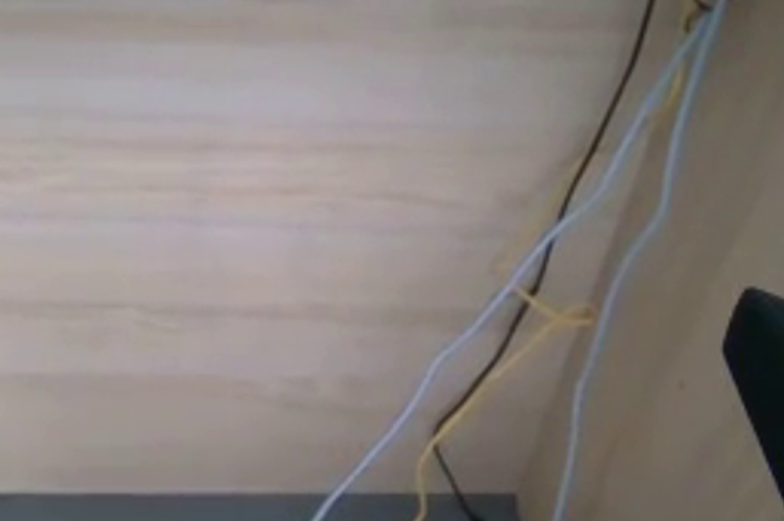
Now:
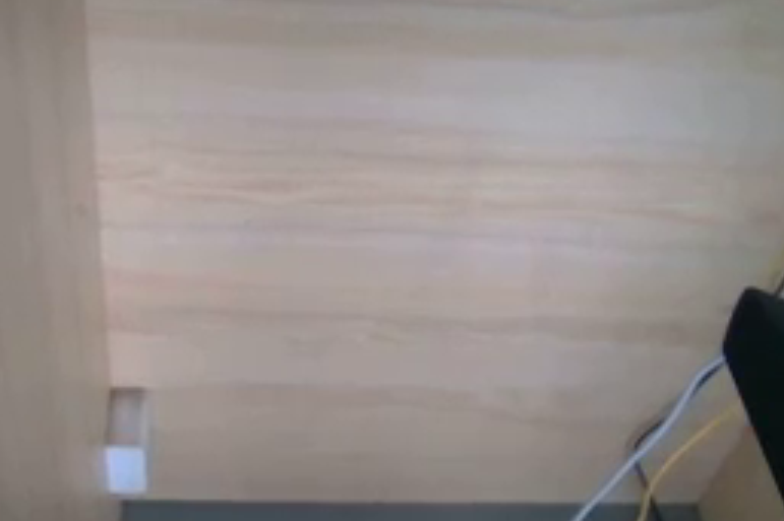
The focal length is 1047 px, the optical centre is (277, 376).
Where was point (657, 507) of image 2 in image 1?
[463, 495]
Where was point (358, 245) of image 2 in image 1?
[106, 232]
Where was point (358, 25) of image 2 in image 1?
[52, 11]
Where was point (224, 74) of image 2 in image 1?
out of view
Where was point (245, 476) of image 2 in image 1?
[47, 467]
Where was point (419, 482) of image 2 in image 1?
[225, 473]
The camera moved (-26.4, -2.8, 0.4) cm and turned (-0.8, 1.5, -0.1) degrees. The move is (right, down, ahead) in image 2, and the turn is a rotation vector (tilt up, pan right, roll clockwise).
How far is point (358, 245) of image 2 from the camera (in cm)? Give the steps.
Match in image 1: (106, 232)
Lens distortion: small
Without the rotation = (106, 232) rotated by (0.8, -1.5, 0.1) degrees = (78, 216)
Shift in x = 78 - 358 = -280 px
Pixels from centre = 78 - 277 = -199 px
Depth = (focal length × move right - pixels from centre × move ahead) / shift = (1047 × (-26.4) - (-199) × 0.4) / (-280) = (-27640.8 - (-79.6)) / (-280) = -27561.2 / (-280) = 98.4 cm
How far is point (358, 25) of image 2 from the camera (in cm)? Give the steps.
Match in image 1: (52, 11)
Lens distortion: small
Without the rotation = (52, 11) rotated by (0.8, -1.5, 0.1) degrees = (23, -8)
Shift in x = 23 - 358 = -335 px
Pixels from centre = 23 - 277 = -254 px
Depth = (focal length × move right - pixels from centre × move ahead) / shift = (1047 × (-26.4) - (-254) × 0.4) / (-335) = (-27640.8 - (-101.6)) / (-335) = -27539.2 / (-335) = 82.2 cm
